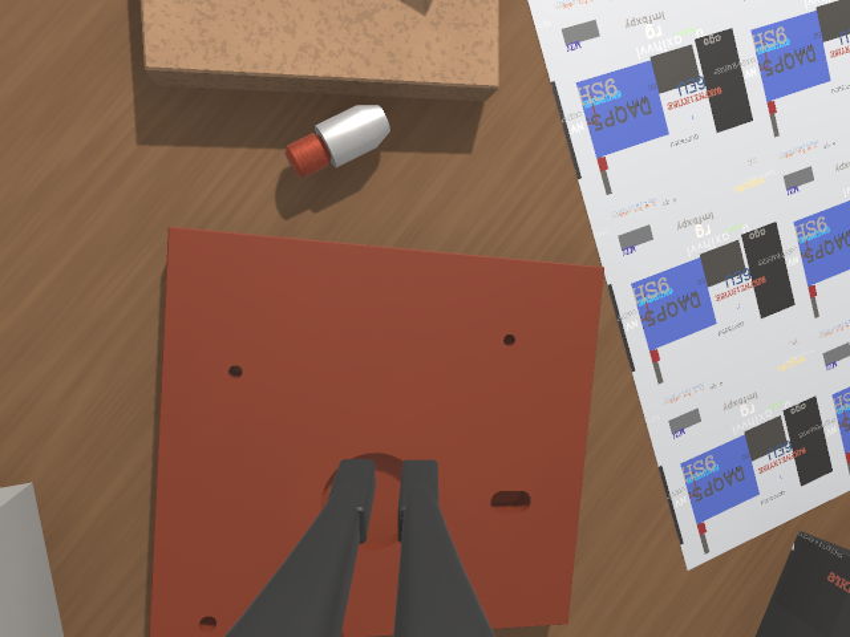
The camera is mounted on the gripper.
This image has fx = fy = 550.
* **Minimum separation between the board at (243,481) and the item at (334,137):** 2.2 cm
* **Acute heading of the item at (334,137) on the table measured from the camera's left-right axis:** 28 deg
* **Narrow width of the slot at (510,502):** 0.9 cm
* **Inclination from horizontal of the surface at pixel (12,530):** 90 deg
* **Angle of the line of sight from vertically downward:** 13 deg
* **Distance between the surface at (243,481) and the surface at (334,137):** 12.6 cm
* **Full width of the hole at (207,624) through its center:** 0.6 cm
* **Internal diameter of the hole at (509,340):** 0.5 cm
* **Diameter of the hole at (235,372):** 0.5 cm
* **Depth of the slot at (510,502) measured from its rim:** 1.0 cm
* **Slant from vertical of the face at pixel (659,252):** 90 deg
